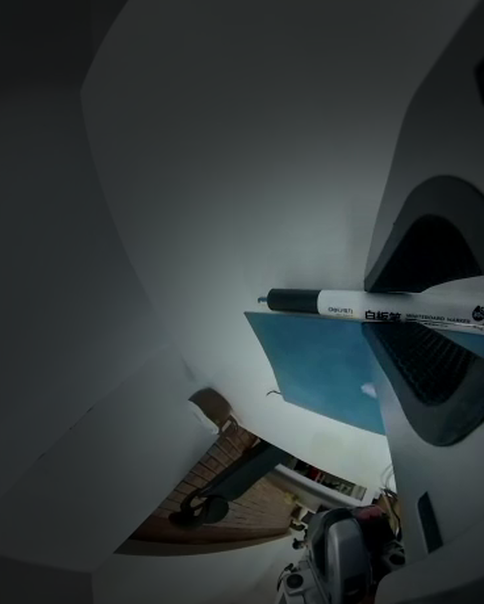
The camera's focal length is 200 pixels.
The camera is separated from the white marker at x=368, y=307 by ten centimetres.
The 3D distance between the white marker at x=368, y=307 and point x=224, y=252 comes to twelve centimetres.
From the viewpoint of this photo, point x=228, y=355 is twenty-eight centimetres away.
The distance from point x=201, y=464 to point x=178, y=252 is one hundred two centimetres.
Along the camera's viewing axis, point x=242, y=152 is eleven centimetres out.
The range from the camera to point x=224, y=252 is seventeen centimetres.
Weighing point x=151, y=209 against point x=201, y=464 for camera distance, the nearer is point x=151, y=209.
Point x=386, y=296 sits nine centimetres from the camera.
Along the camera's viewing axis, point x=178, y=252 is twenty-two centimetres out.
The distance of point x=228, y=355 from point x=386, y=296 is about twenty-three centimetres.
